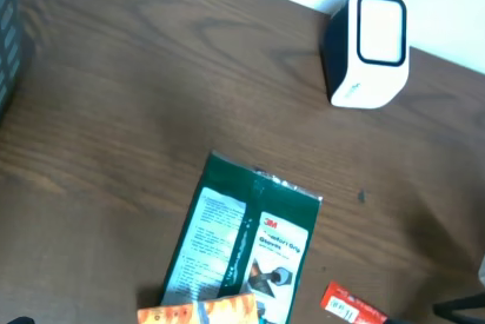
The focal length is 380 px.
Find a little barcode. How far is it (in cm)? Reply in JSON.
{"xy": [340, 309], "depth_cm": 42.4}
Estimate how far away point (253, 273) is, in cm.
39.9
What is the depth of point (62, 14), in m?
0.442
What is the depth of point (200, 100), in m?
0.455
